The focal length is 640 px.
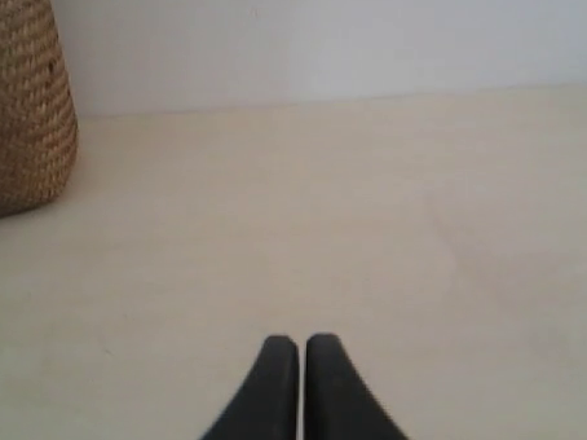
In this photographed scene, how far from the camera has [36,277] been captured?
1.469 ft

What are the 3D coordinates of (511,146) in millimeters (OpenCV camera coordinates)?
(192, -64, 557)

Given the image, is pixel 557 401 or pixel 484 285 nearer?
pixel 557 401

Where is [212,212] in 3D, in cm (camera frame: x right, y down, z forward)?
(-6.3, -0.6, 50.2)

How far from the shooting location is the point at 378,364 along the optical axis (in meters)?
0.360

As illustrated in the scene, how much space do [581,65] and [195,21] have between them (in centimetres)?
39.4

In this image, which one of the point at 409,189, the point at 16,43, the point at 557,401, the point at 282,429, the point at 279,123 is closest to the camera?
the point at 282,429

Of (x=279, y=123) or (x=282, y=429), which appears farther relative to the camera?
(x=279, y=123)

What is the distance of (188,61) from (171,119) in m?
0.062

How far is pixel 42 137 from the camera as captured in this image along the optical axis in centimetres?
49.8

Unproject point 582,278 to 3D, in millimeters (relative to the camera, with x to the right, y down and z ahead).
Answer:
(185, 38, 406)

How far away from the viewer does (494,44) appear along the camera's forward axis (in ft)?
2.091

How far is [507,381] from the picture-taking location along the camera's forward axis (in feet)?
1.127

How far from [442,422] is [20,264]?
0.311 metres

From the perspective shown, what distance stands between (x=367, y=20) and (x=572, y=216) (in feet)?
0.917

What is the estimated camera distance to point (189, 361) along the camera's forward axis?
37.3cm

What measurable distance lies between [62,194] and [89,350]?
0.196 m

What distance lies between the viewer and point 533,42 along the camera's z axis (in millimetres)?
637

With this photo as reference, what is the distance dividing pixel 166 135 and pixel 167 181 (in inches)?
3.65

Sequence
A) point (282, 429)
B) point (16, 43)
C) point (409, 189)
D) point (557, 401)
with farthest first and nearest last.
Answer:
point (409, 189), point (16, 43), point (557, 401), point (282, 429)

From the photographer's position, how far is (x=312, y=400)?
0.310ft

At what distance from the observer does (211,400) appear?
34.8 cm

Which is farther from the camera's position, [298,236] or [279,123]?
[279,123]
